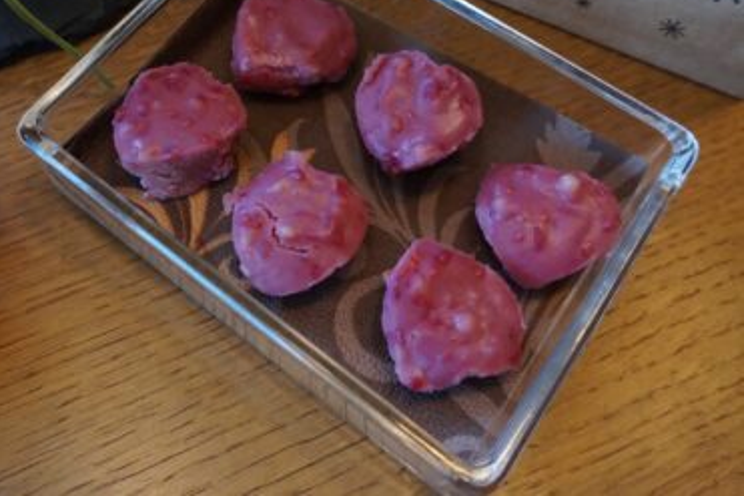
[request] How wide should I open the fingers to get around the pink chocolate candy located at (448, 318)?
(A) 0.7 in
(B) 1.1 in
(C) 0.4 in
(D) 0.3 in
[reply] B
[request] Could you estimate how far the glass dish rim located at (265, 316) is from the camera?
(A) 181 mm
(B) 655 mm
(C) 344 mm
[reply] C
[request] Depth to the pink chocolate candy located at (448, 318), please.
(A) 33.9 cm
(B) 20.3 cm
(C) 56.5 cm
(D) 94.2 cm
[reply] A
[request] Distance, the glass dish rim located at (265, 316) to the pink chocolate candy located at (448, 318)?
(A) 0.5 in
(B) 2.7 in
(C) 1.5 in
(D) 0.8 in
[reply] C
